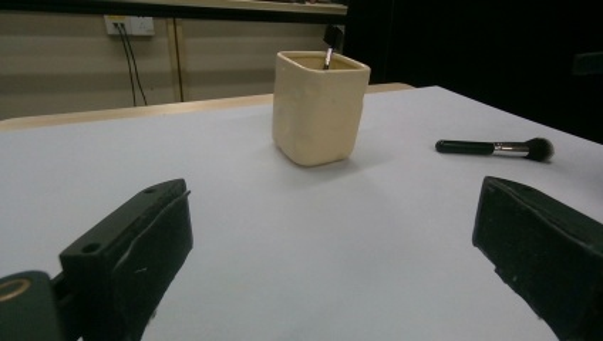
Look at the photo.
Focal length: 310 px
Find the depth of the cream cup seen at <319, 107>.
about 30.1cm
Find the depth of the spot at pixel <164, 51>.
about 134.7cm
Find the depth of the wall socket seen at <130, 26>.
about 122.0cm
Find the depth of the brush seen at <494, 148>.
about 41.5cm
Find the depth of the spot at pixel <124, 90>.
about 132.1cm
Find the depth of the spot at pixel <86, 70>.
about 121.0cm
